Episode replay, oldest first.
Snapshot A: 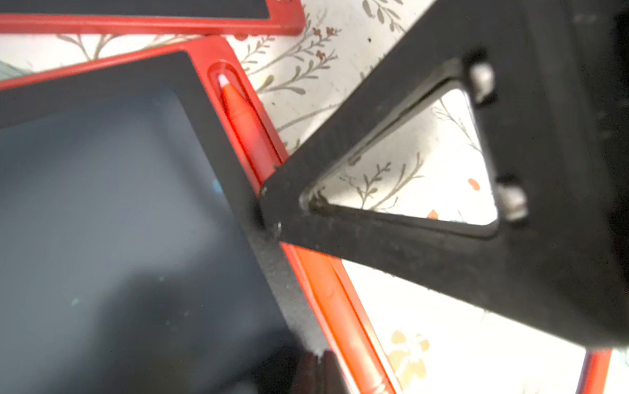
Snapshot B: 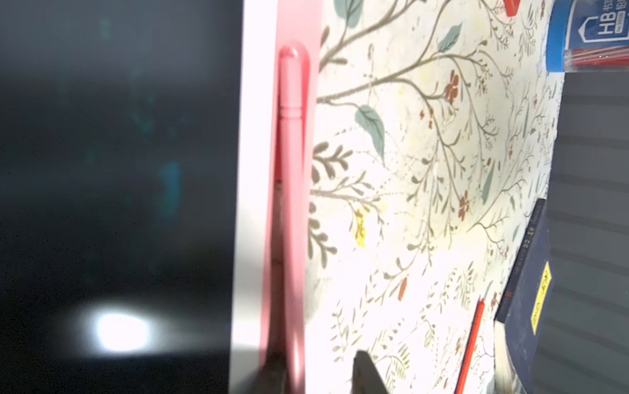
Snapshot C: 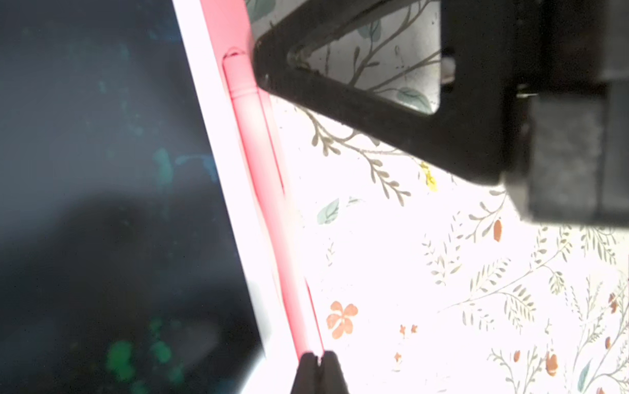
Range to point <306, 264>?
0.125 metres

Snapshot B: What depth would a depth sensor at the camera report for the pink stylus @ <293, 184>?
0.086 metres

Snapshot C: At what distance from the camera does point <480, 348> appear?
0.169 metres

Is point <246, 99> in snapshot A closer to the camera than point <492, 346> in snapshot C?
Yes

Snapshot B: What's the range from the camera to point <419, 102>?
0.141 metres

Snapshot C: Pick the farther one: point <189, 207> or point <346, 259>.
Point <346, 259>

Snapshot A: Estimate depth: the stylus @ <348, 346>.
0.112 metres

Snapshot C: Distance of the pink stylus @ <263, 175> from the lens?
0.116 metres

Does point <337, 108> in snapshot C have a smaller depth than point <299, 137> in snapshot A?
Yes

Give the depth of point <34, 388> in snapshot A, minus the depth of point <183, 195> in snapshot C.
-0.023 metres

